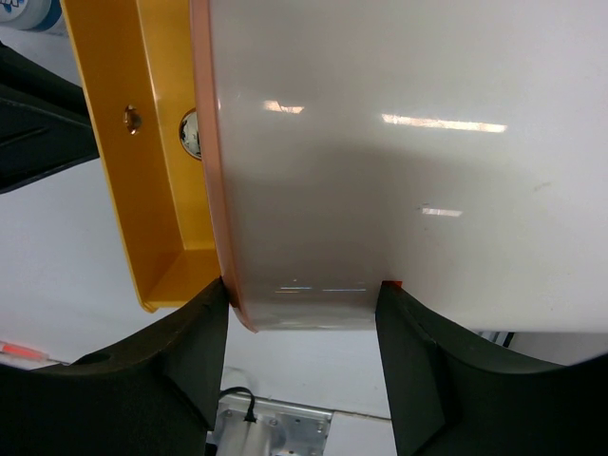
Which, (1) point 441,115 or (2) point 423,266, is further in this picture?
(2) point 423,266

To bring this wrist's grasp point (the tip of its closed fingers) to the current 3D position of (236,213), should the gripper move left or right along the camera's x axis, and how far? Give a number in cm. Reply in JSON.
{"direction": "left", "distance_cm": 2.0}

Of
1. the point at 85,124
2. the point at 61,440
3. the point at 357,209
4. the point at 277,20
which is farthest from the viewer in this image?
the point at 85,124

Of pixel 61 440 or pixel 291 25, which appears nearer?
pixel 61 440

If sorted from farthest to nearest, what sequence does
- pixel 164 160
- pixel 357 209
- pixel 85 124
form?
pixel 164 160 → pixel 85 124 → pixel 357 209

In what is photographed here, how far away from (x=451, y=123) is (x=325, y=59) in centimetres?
4.0

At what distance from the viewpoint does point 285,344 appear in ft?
1.474

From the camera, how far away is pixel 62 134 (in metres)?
0.205

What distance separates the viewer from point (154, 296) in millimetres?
235

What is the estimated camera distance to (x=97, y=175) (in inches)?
14.97

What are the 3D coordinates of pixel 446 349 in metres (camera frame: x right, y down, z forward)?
(0.029, 0.025, 0.080)

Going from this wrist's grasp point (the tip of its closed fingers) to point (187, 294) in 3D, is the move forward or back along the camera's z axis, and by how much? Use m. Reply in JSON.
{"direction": "forward", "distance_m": 0.085}

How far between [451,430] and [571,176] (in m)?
0.088

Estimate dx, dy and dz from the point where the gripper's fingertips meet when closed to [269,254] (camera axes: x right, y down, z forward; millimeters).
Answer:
(-11, -14, -25)

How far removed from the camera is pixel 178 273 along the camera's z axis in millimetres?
260

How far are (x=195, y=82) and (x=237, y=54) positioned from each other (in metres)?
0.014

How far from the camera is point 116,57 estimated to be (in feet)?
0.680

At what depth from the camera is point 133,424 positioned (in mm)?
61

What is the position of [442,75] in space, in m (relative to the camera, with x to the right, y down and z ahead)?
(0.036, -0.043, 0.101)

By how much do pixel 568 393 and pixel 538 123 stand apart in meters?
0.088

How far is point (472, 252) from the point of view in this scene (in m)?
0.126

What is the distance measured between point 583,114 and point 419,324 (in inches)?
3.08

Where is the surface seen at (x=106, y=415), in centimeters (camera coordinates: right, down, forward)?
(-2.9, 2.6, 5.3)

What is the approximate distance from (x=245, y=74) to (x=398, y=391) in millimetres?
100

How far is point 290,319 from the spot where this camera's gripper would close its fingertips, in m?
0.015

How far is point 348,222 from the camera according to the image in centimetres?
11.9
